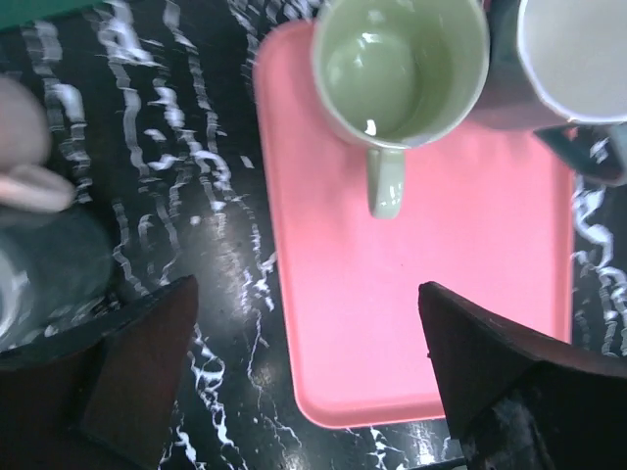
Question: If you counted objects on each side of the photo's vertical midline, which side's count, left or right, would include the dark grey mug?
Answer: right

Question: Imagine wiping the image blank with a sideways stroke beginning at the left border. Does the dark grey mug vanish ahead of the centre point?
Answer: no

